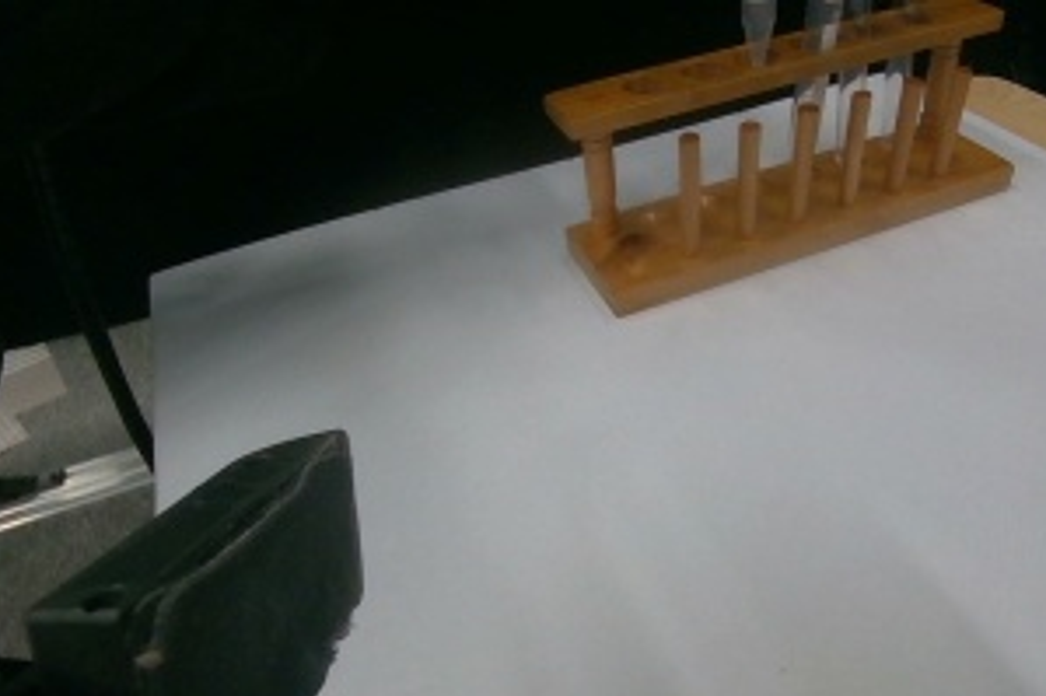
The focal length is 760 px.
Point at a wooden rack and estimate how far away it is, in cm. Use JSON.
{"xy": [687, 243], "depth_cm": 36.6}
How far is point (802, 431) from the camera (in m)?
0.302
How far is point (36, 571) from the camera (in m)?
1.104
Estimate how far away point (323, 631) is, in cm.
8.0
